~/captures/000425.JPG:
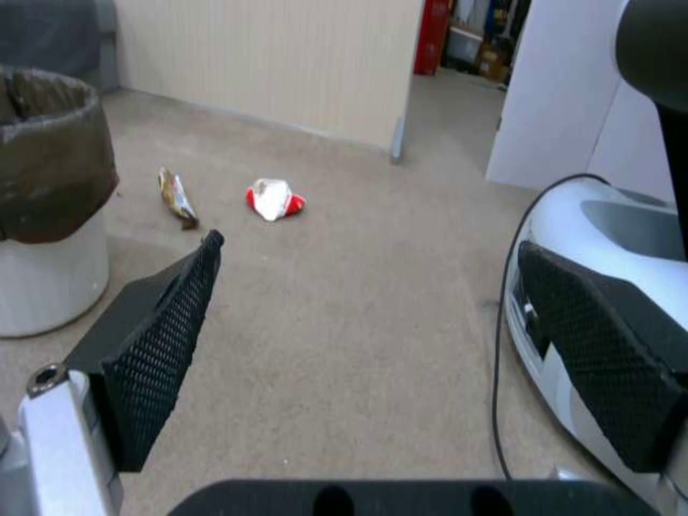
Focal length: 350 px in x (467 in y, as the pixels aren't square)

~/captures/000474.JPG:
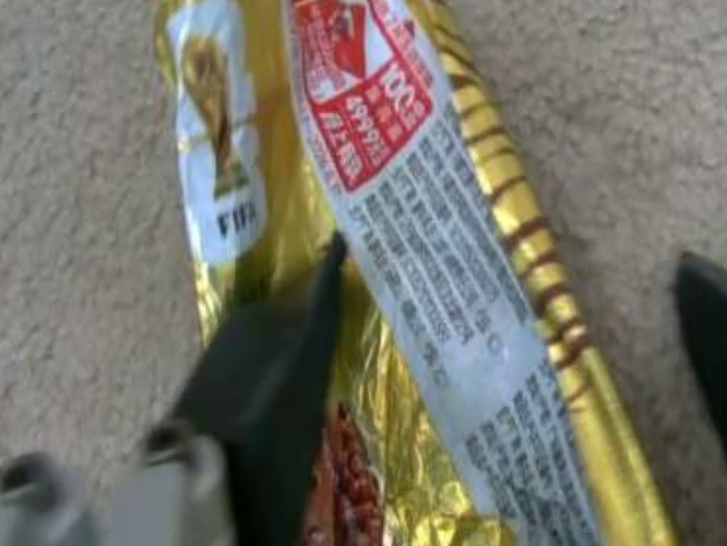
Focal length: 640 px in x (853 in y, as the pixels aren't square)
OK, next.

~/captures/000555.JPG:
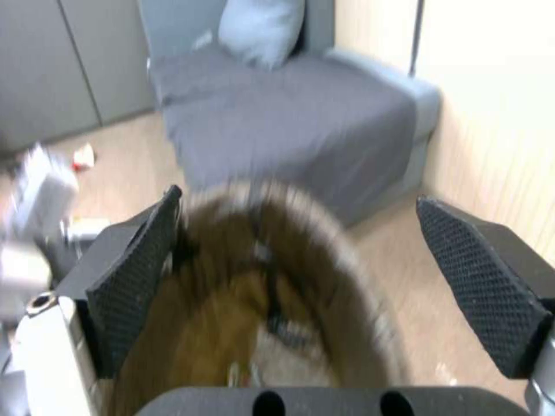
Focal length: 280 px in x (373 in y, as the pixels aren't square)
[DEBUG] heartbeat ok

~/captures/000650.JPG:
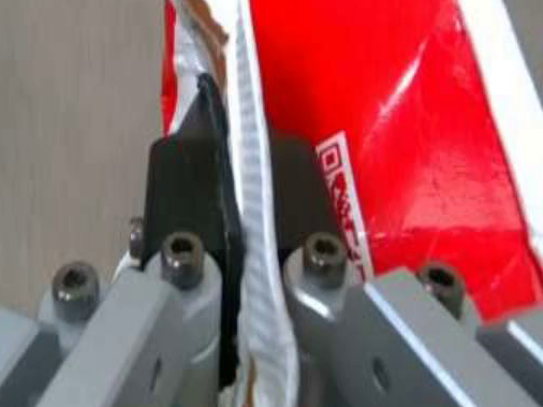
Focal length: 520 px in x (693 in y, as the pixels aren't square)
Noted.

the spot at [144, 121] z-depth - 0.310 m
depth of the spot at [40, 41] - 0.324 m
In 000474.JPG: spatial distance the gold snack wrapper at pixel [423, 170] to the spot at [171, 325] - 0.056 m
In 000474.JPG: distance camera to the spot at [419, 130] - 0.122 m
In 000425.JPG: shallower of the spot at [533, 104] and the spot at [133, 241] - The spot at [133, 241]
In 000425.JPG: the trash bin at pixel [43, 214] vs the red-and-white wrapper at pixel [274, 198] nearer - The trash bin
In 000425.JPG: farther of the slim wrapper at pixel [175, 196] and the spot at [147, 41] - The spot at [147, 41]
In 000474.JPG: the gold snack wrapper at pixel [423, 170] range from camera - 0.119 m
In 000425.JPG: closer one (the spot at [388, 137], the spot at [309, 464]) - The spot at [309, 464]
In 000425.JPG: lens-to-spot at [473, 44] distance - 3.834 m
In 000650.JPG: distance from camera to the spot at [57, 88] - 0.313 m
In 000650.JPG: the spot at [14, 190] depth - 0.285 m
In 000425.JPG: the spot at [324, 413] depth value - 0.541 m
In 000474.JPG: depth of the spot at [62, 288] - 0.143 m
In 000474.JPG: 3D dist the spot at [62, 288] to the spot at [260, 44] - 0.056 m
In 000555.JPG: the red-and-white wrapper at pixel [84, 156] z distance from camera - 1.493 m
